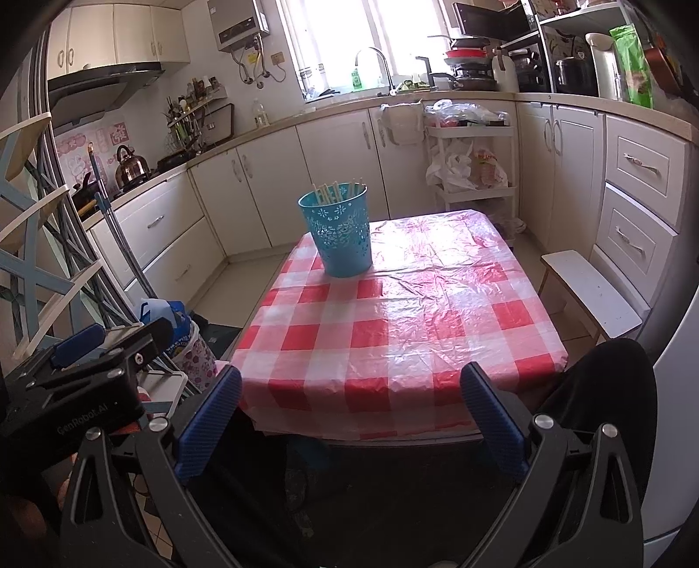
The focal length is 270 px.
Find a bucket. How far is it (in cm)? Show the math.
Location: (338, 227)
Opposite edges: (312, 235), (369, 231)
Apparent span = sqrt((369 - 312)^2 + (235 - 231)^2) = 57 px
Actual span: about 10.5 cm
Distance from the camera = focal length * actual span / apparent span = 270 * 10.5 / 57 = 49.7 cm
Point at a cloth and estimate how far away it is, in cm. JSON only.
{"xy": [362, 358], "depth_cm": 35.8}
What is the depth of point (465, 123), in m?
0.830
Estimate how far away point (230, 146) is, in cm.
121.4
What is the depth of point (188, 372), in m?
0.753
